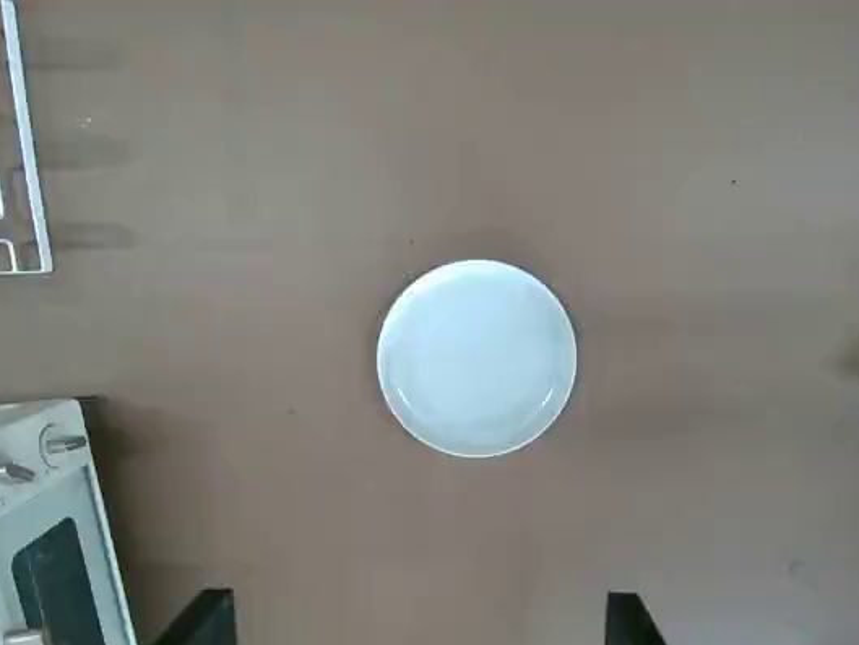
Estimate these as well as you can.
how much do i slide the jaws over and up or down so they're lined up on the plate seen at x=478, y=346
2.0 centimeters to the right / 4.2 centimeters up
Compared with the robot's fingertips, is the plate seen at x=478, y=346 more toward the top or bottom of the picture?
top
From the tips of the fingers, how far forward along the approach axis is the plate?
around 44.3 centimeters
